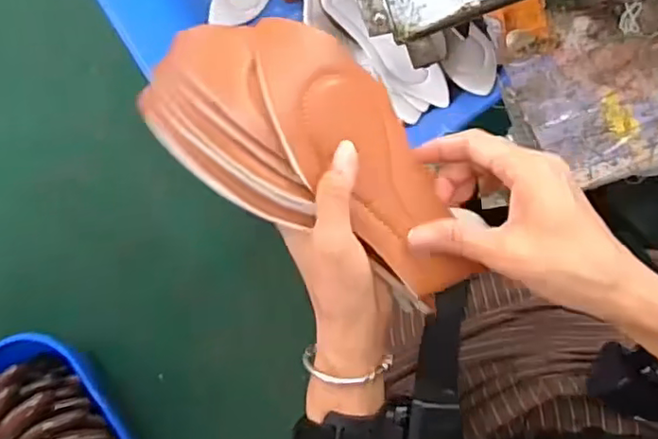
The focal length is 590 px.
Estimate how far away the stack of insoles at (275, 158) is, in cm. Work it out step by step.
Edges: (148, 81), (476, 273)
Physical size ≈ 22.2 cm
Size in pixels = sqrt((476 - 148)^2 + (273 - 81)^2) = 380 px
Depth = focal length * physical size / size in pixels = 590 * 22.2 / 380 = 34.5 cm
